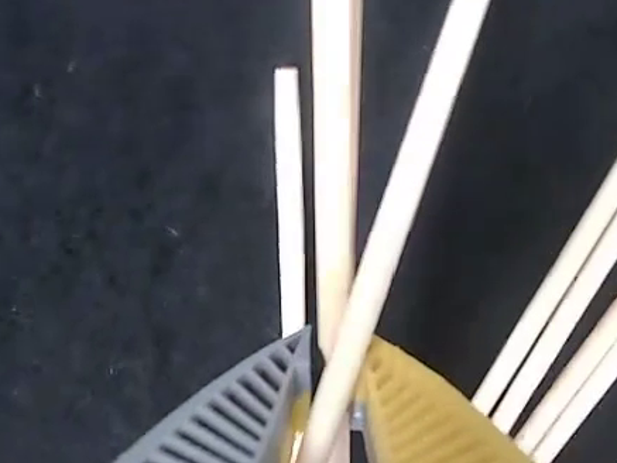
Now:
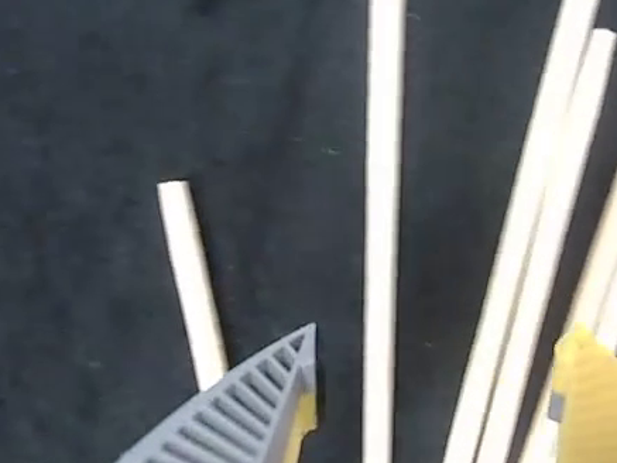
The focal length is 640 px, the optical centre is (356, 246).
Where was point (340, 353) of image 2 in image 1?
[415, 267]
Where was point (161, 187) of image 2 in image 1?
[276, 75]
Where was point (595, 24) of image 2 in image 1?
out of view
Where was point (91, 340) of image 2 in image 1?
[174, 214]
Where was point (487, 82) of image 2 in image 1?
out of view
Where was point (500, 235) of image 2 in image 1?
[598, 184]
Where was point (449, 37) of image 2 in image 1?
out of view
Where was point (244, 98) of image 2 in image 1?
out of view
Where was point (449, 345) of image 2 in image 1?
[519, 277]
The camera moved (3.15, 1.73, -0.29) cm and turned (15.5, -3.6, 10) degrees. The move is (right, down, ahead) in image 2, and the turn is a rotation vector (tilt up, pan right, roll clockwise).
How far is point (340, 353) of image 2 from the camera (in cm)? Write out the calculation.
Same point in image 1: (415, 267)
Lens distortion: small
Without the rotation = (415, 267) rotated by (-15.5, 3.6, -10) degrees = (478, 431)
Parallax in x = 478 - 340 = 138 px
Pixels from centre = 478 - 356 = 122 px
Depth = (focal length · move right - pixels from centre · move ahead) / parallax = (640 · 3.15 - 122 · (-0.29)) / 138 = (2016 - (-35.38)) / 138 = 2051.38 / 138 = 14.9 cm
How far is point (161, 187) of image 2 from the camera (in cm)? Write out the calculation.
Same point in image 1: (276, 75)
Lens distortion: small
Without the rotation = (276, 75) rotated by (-15.5, 3.6, -10) degrees = (306, 264)
Parallax in x = 306 - 161 = 145 px
Pixels from centre = 306 - 356 = -50 px
Depth = (focal length · move right - pixels from centre · move ahead) / parallax = (640 · 3.15 - (-50) · (-0.29)) / 145 = (2016 - 14.5) / 145 = 2001.5 / 145 = 13.8 cm
